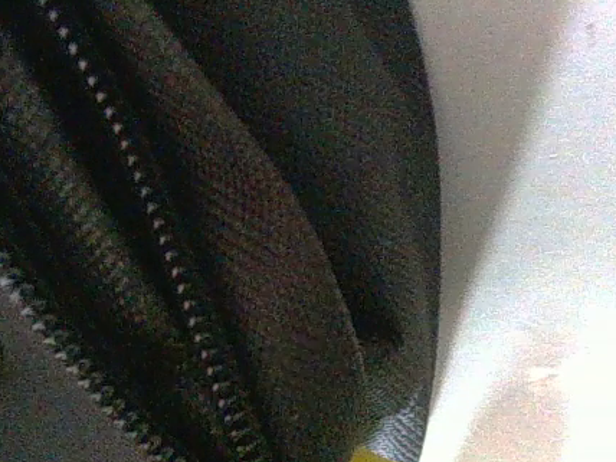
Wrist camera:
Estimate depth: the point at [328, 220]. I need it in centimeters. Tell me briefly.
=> The point at [328, 220] is at a depth of 9.5 cm.
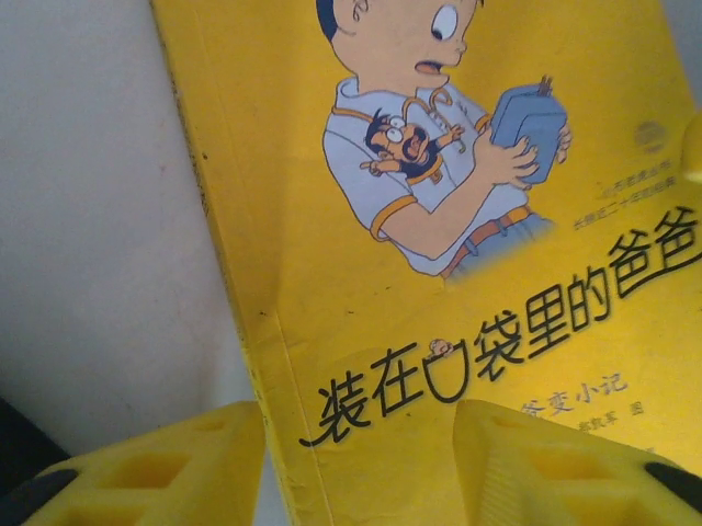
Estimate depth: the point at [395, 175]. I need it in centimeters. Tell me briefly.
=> The point at [395, 175] is at a depth of 11.6 cm.
